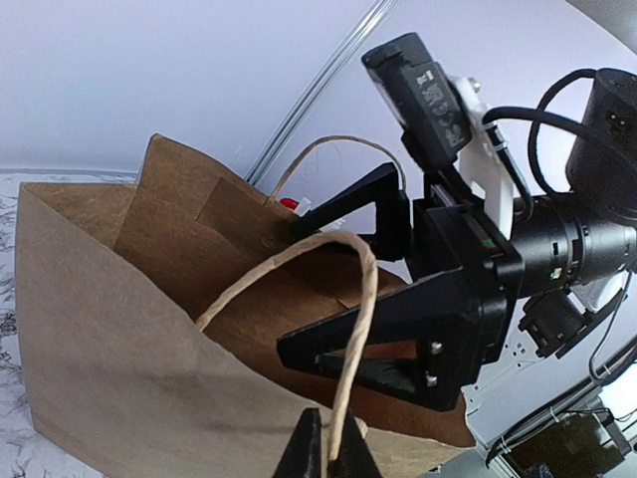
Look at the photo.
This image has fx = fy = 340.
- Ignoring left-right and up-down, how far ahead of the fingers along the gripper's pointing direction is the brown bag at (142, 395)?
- 0.5 inches.
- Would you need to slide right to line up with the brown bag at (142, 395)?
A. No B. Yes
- A
